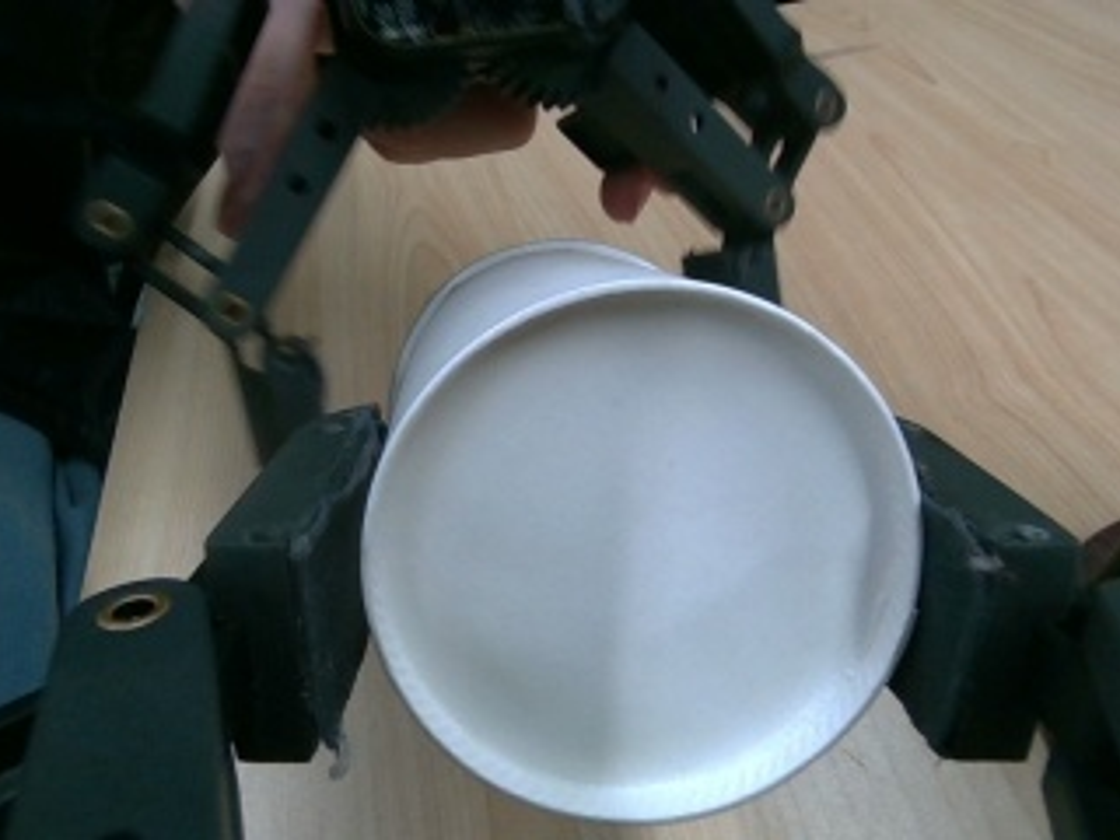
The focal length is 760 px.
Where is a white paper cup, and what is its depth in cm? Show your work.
Pixel: (642, 533)
Endpoints: (377, 480), (909, 620)
Apparent size = sqrt((909 - 377)^2 + (620 - 480)^2) = 550 px
Physical size: about 5.7 cm
Depth = focal length * physical size / apparent size = 760 * 5.7 / 550 = 7.9 cm
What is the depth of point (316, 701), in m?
0.072
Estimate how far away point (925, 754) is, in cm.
18.5
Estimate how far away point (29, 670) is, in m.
0.213
